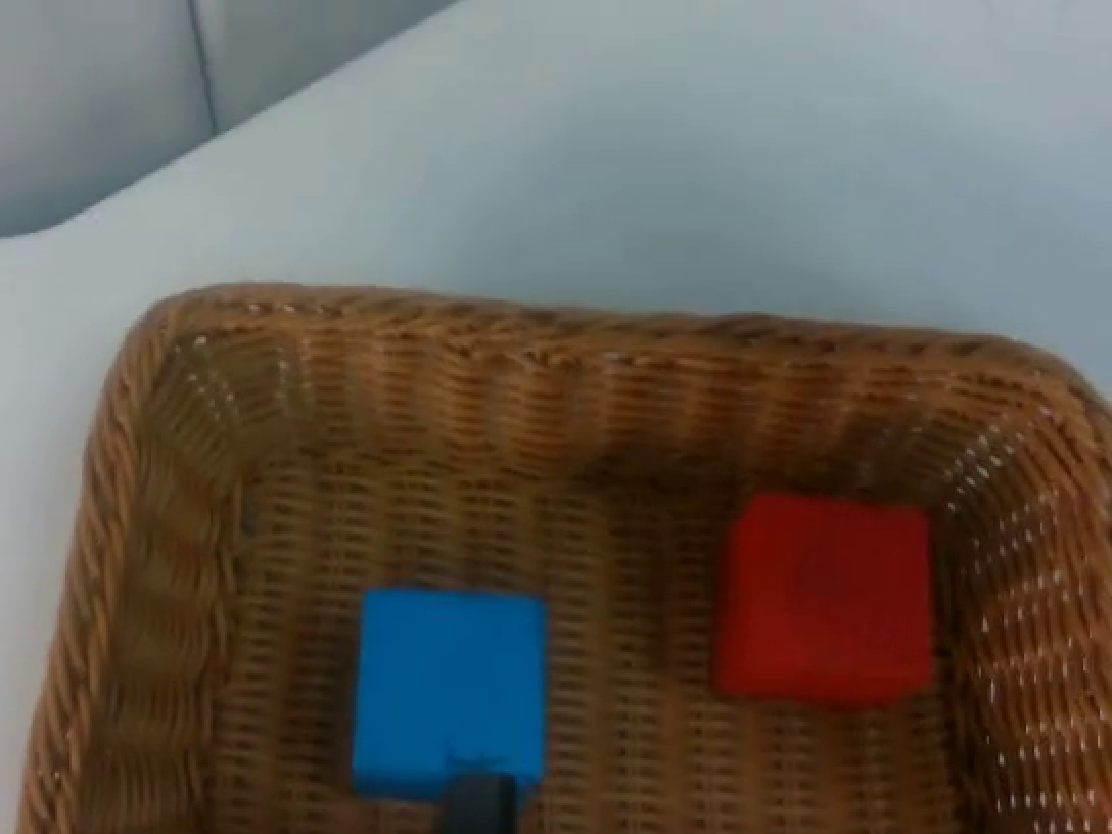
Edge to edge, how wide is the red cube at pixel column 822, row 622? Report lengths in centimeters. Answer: 5.6 centimeters
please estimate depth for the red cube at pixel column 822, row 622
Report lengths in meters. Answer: 0.341 meters
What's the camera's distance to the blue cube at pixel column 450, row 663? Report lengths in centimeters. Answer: 33.1 centimeters
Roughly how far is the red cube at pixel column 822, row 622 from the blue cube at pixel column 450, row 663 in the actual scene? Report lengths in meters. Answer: 0.102 meters
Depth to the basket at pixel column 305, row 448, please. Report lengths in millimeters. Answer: 406 millimeters
